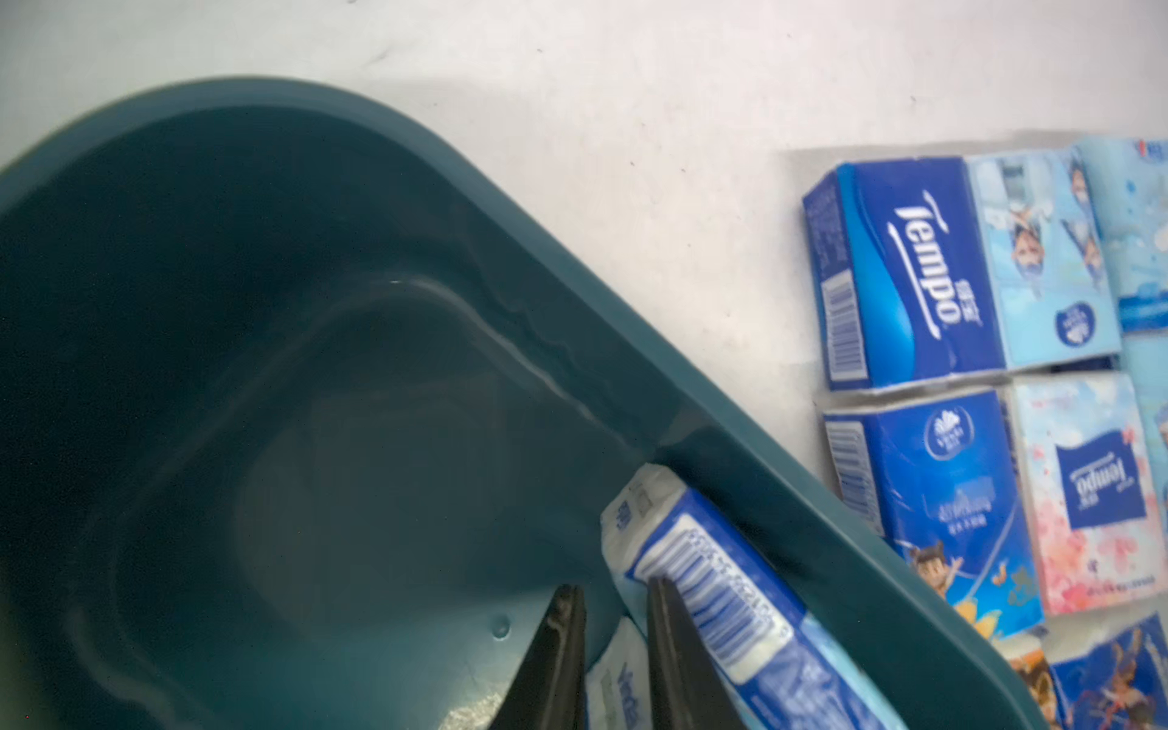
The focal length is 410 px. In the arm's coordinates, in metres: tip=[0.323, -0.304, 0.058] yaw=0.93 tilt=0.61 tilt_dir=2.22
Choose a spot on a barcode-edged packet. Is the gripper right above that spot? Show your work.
Barcode-edged packet: pixel (709, 588)
Spot straight below the gripper: (582, 548)
Offset right in the image ~ 0.022 m
Offset up in the image ~ 0.004 m
Image right, in the arm's axes = (cos(yaw), sin(yaw)) = (cos(0.93), sin(0.93)) = (0.598, 0.802)
Image up, in the arm's axes = (-sin(yaw), cos(yaw)) = (-0.802, 0.598)
Move = offset right * image right + offset up * image up = 0.022 * (0.598, 0.802) + 0.004 * (-0.802, 0.598) = (0.010, 0.020) m
Goal = tip + move = (0.323, -0.304) + (0.010, 0.020) = (0.333, -0.284) m
Distance to move = sqrt(0.010**2 + 0.020**2) = 0.022 m
Lined up (within 0.02 m)? 0.022 >= 0.02, so no
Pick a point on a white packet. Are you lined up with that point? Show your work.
White packet: pixel (623, 680)
Spot straight below the gripper: (582, 548)
Offset right in the image ~ 0.007 m
Offset up in the image ~ -0.023 m
Image right, in the arm's axes = (cos(yaw), sin(yaw)) = (cos(0.93), sin(0.93)) = (0.598, 0.802)
Image up, in the arm's axes = (-sin(yaw), cos(yaw)) = (-0.802, 0.598)
Move = offset right * image right + offset up * image up = 0.007 * (0.598, 0.802) + (-0.023) * (-0.802, 0.598) = (0.023, -0.008) m
Goal = tip + move = (0.323, -0.304) + (0.023, -0.008) = (0.346, -0.312) m
Distance to move = sqrt(0.023**2 + (-0.008)**2) = 0.024 m
Lined up (within 0.02 m)? 0.024 >= 0.02, so no
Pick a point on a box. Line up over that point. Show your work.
Box: pixel (254, 316)
Spot straight below the gripper: (582, 548)
Offset right in the image ~ -0.095 m
Offset up in the image ~ 0.067 m
Image right, in the arm's axes = (cos(yaw), sin(yaw)) = (cos(0.93), sin(0.93)) = (0.598, 0.802)
Image up, in the arm's axes = (-sin(yaw), cos(yaw)) = (-0.802, 0.598)
Move = offset right * image right + offset up * image up = -0.095 * (0.598, 0.802) + 0.067 * (-0.802, 0.598) = (-0.111, -0.036) m
Goal = tip + move = (0.323, -0.304) + (-0.111, -0.036) = (0.212, -0.340) m
Distance to move = sqrt((-0.111)**2 + (-0.036)**2) = 0.117 m
Already lined up (within 0.02 m)? 0.117 >= 0.02, so no
